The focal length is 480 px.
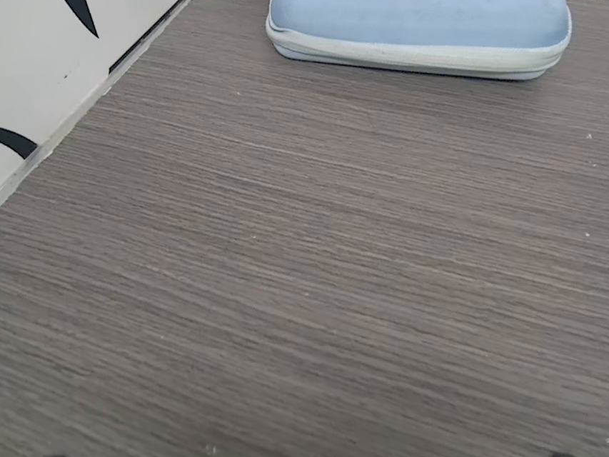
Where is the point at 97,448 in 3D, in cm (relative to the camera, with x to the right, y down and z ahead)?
(-7.0, 6.9, 16.2)

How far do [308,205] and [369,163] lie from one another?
42mm

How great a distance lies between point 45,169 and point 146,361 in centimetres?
12.9

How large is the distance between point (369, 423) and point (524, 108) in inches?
7.92

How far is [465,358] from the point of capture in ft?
0.60

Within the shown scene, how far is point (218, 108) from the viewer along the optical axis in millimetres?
282

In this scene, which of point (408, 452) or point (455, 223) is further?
point (455, 223)

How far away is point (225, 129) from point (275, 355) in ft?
0.44

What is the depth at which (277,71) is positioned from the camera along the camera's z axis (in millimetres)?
306

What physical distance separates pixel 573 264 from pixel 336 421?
12.4cm

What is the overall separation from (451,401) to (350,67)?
0.21 meters

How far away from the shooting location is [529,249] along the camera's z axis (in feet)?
0.71

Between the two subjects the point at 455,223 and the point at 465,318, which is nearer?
the point at 465,318

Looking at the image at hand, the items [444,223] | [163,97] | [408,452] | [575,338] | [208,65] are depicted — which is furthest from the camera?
[208,65]

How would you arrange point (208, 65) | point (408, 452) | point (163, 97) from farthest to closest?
point (208, 65) > point (163, 97) > point (408, 452)

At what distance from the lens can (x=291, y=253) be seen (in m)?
0.21

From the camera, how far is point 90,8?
13.50 inches

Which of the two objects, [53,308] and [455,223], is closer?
[53,308]

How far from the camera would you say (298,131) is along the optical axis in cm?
26.8

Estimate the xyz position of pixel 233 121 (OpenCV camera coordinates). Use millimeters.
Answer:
(-41, -58, 275)

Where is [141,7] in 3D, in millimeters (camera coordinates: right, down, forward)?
(-135, -171, 389)

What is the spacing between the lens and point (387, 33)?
0.28 metres

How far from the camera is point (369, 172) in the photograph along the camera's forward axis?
0.25 meters
